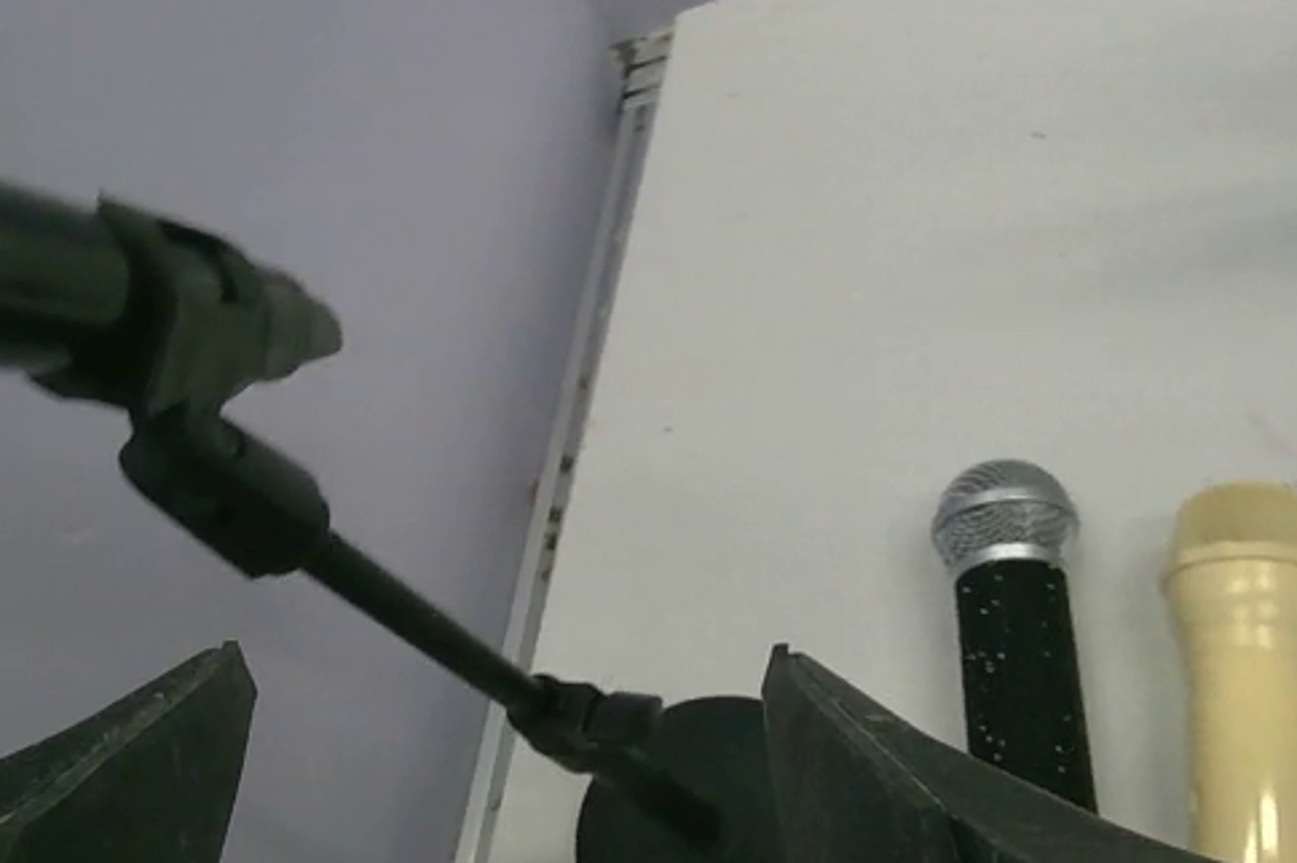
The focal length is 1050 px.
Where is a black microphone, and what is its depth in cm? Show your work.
Location: (1006, 521)
Edges: (959, 642), (1072, 634)
Size in the image = √((1072 − 959)² + (642 − 634)²) = 113 px
Physical size ≈ 3.8 cm
Distance from the camera = focal length × physical size / size in the image = 1050 × 3.8 / 113 = 35.3 cm
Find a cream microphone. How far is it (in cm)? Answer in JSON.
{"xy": [1250, 566], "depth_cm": 33.2}
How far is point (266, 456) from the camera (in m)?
0.217
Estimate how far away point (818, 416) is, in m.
0.498
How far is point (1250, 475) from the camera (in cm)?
39.2
